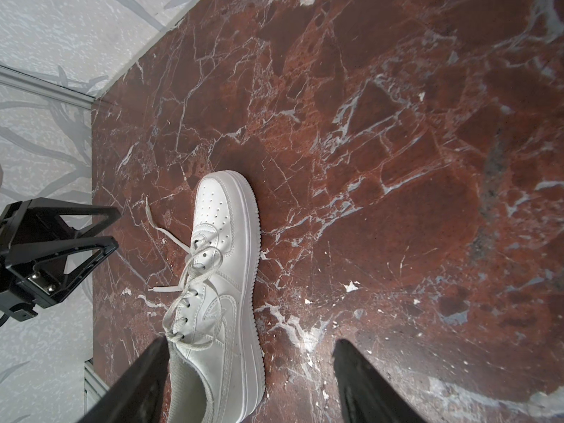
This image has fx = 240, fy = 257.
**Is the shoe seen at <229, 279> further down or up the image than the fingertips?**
up

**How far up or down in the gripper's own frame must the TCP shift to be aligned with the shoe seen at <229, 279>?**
9.0 centimetres down

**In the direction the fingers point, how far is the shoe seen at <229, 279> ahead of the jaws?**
14.1 centimetres

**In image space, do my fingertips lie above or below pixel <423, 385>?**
above

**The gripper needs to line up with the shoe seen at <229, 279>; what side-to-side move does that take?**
1.8 centimetres left

